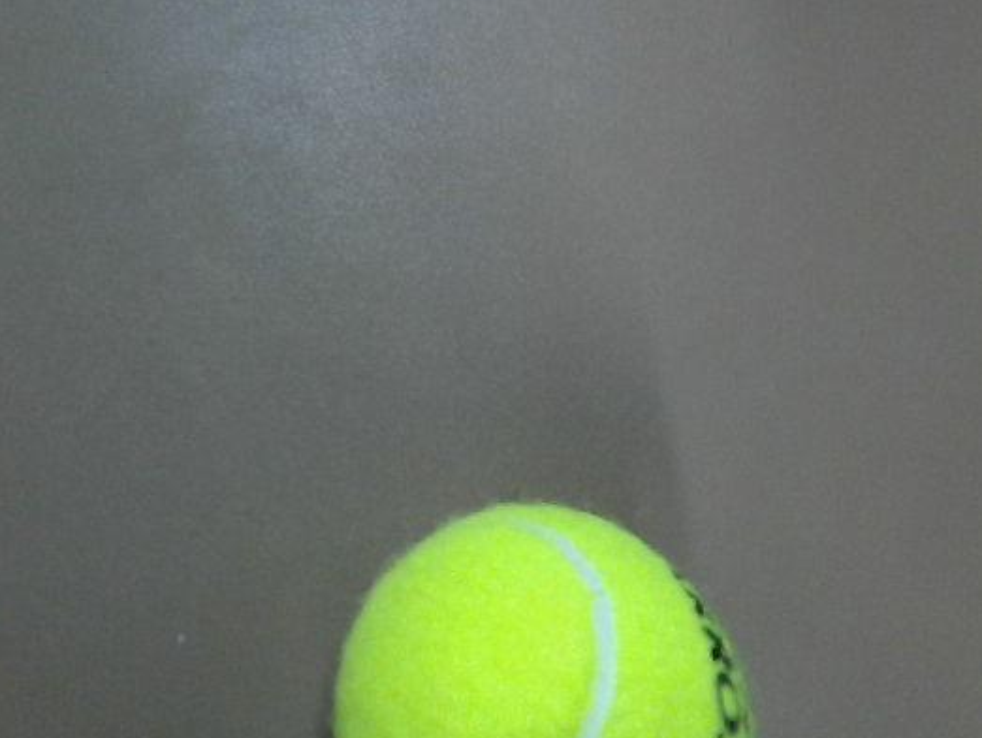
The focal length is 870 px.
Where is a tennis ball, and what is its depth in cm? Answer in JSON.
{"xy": [531, 629], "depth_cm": 12.2}
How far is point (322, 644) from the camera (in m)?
0.174
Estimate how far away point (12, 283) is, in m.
0.177
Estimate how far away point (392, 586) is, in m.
0.141
